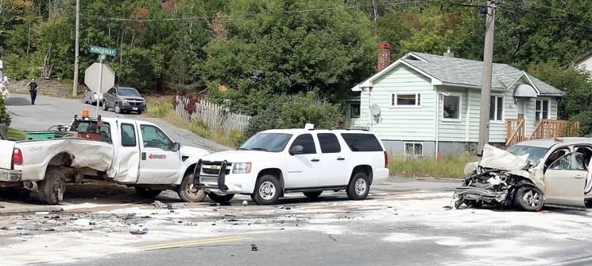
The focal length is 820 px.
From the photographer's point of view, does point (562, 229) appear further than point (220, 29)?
No

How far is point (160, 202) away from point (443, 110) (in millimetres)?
23563

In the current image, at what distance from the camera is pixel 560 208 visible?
18.7 metres

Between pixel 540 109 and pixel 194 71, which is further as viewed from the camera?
pixel 194 71

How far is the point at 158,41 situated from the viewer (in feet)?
214

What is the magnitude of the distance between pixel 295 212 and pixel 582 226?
18.6 feet

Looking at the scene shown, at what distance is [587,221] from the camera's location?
16.2 meters

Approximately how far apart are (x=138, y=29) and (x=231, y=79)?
23092mm

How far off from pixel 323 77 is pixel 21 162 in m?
28.0

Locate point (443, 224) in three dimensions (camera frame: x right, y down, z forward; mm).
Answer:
(2734, 1693, 15414)

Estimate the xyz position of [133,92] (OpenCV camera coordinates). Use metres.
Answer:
(-9.66, -2.38, 48.55)

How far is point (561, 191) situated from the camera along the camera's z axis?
17.6m

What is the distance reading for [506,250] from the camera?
12.3m

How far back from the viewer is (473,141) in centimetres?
4069

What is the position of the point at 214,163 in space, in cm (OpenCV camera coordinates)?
(-185, 69, 1860)

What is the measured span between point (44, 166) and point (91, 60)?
48.5 meters

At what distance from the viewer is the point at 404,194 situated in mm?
23010

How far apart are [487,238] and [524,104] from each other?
1240 inches

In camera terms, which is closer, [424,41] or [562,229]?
[562,229]

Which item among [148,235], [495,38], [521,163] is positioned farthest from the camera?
[495,38]

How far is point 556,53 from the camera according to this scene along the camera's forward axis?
2455 inches

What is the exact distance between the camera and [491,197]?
57.1 feet

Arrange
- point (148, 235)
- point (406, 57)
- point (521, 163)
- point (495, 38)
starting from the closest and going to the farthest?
1. point (148, 235)
2. point (521, 163)
3. point (406, 57)
4. point (495, 38)
